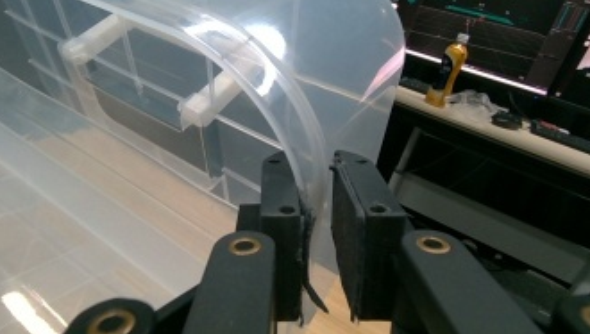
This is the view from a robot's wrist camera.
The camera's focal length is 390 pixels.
What is the distance between the camera and the can, in m? Round it. Answer in a sentence.

I can't spot any can.

Estimate the distance that separates pixel (549, 254) and pixel (229, 250). Give it in m. Round it. Answer in a sentence.

That's roughly 1.7 meters.

Locate the yellow bottle and estimate the distance from the camera (m).

(451, 66), 1.2 meters

